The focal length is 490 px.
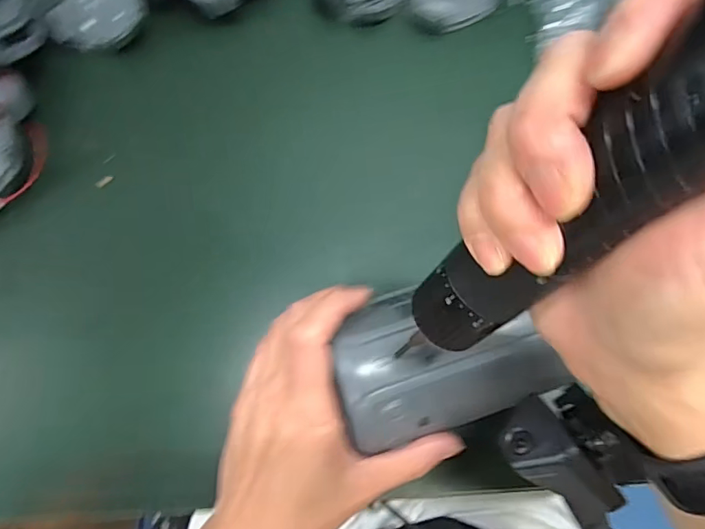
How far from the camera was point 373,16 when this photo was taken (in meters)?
0.41

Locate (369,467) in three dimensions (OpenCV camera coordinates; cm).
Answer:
(0.8, 11.0, 27.0)

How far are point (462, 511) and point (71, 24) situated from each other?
0.56 metres

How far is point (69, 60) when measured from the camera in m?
0.38

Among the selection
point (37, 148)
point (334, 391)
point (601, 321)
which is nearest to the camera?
point (601, 321)

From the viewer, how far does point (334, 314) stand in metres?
0.26

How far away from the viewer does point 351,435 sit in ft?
0.87

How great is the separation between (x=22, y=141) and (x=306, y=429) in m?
0.28

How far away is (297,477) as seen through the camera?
0.26m

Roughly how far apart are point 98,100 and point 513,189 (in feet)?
1.22

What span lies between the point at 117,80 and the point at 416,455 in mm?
370

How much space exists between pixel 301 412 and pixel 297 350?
33 millimetres

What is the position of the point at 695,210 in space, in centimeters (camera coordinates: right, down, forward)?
(8.8, -1.4, 13.0)

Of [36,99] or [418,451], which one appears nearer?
[418,451]

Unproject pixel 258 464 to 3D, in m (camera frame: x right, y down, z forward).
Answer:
(-0.051, 0.106, 0.261)

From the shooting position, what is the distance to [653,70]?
0.390ft

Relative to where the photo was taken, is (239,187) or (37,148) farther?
(239,187)

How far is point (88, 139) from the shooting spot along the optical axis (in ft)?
1.28

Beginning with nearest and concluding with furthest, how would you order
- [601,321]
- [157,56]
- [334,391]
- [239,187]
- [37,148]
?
[601,321] → [334,391] → [37,148] → [157,56] → [239,187]

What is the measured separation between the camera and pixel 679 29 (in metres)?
0.11

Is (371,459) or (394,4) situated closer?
(371,459)

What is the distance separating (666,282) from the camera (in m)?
0.13

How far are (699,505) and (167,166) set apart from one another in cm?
44.2
